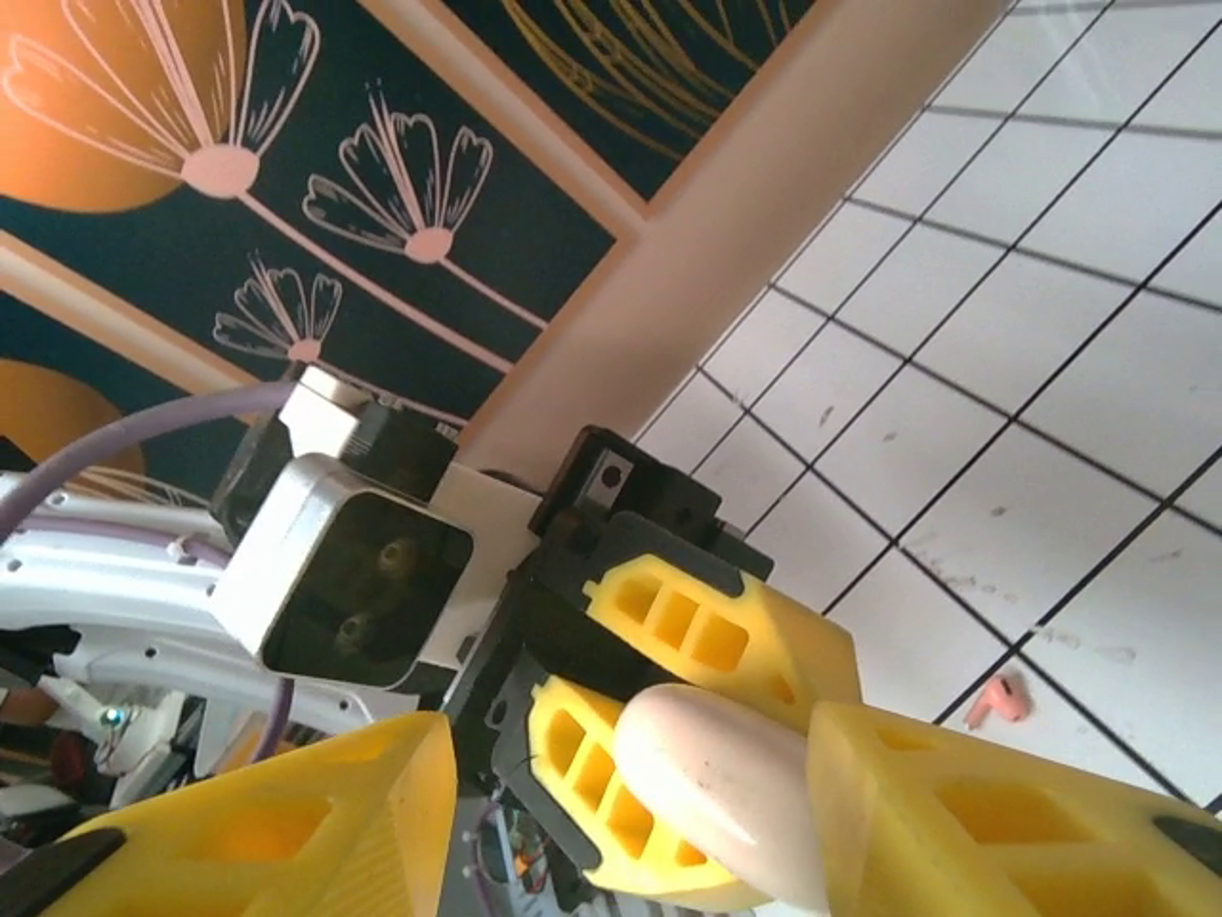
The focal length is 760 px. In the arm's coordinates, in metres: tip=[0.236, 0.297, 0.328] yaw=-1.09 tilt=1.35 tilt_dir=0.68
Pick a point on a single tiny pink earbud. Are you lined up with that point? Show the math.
Single tiny pink earbud: at (993, 705)
Going straight down, the gripper lands at: (775, 819)
Error right in the image ≈ -0.033 m (measured in the arm's xy plane; from this camera angle, the point appears right of the landing spot)
Error up in the image ≈ 0.139 m
Image right, in the arm's axes = (cos(yaw), sin(yaw)) = (cos(-1.09), sin(-1.09)) = (0.462, -0.887)
Image up, in the arm's axes = (-sin(yaw), cos(yaw)) = (0.887, 0.462)
Move = error right * image right + error up * image up = -0.033 * (0.462, -0.887) + 0.139 * (0.887, 0.462) = (0.108, 0.093) m
New position = tip + move = (0.236, 0.297) + (0.108, 0.093) = (0.344, 0.390) m
Distance to move = sqrt(0.108^2 + 0.093^2) = 0.143 m
Lined up (within 0.02 m)? 0.143 >= 0.02, so no
